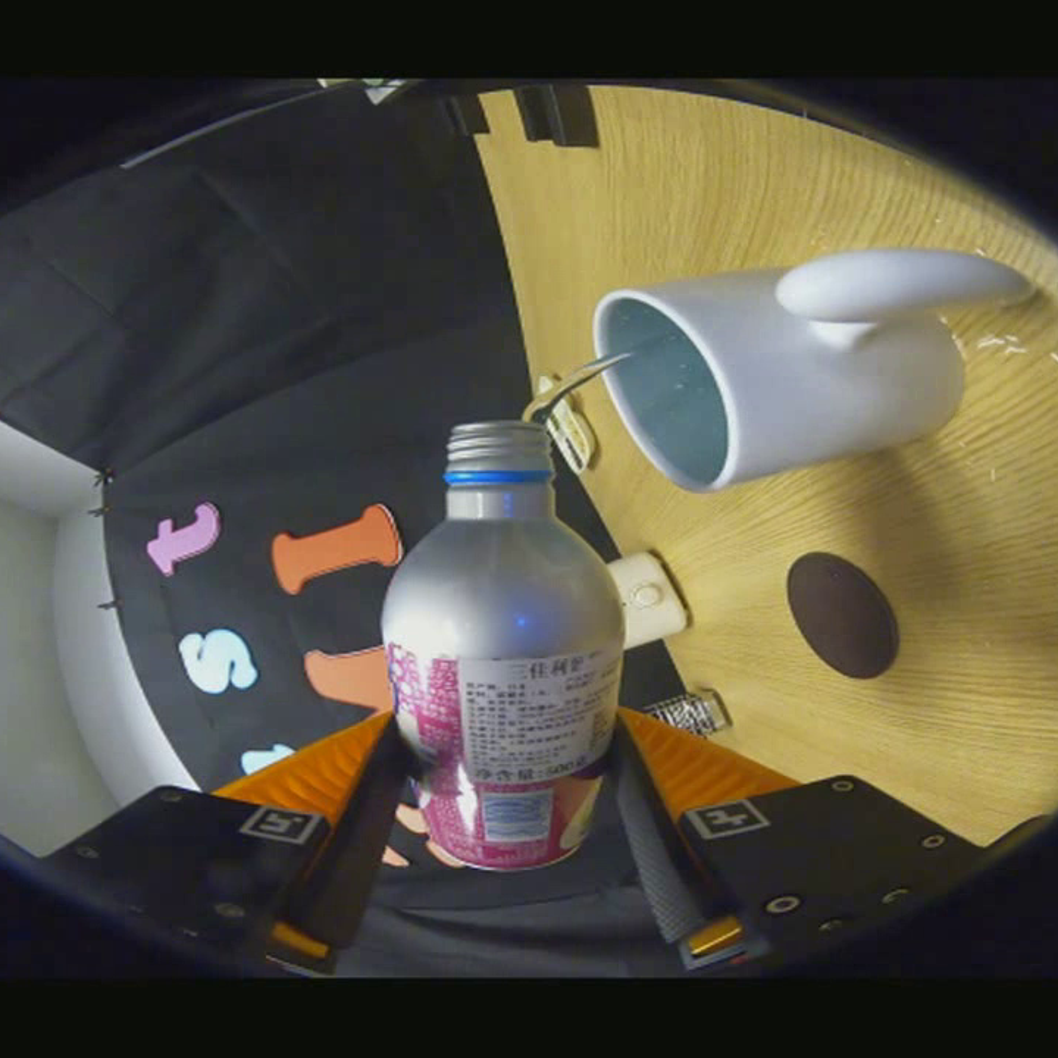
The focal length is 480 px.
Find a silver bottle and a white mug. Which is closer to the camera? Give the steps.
Silver bottle: pixel (500, 622), depth ≈ 9.9 cm
White mug: pixel (788, 372), depth ≈ 7.5 cm
Depths: 7.5 < 9.9
Closer to the camera: white mug
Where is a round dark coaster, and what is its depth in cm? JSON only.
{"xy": [839, 607], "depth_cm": 17.5}
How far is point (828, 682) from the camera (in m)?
0.206
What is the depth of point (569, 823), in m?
0.115
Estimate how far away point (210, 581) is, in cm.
97.9
